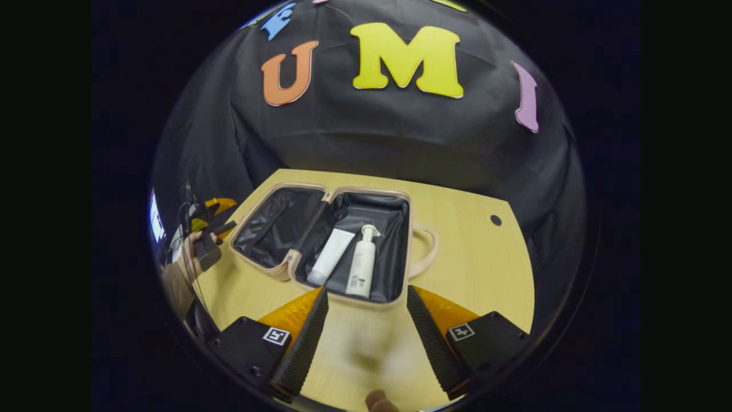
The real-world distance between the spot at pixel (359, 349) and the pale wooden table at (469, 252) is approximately 377 millimetres.
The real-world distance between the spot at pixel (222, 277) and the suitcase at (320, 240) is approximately 309 millimetres.
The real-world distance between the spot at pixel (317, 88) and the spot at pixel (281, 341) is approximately 755 millimetres.
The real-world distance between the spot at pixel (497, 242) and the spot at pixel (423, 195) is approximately 303 millimetres.
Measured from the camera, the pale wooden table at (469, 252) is 436 millimetres away.
